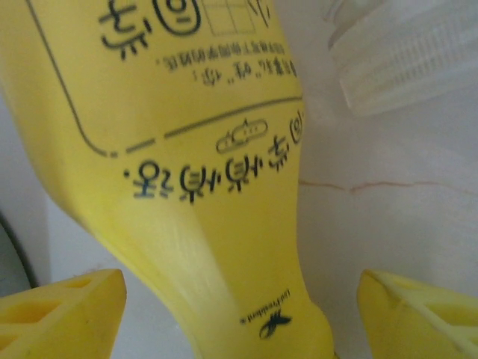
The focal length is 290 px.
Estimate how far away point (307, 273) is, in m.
0.10
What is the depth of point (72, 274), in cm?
13.5
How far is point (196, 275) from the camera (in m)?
0.06
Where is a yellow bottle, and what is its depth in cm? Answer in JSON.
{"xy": [201, 150], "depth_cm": 4.9}
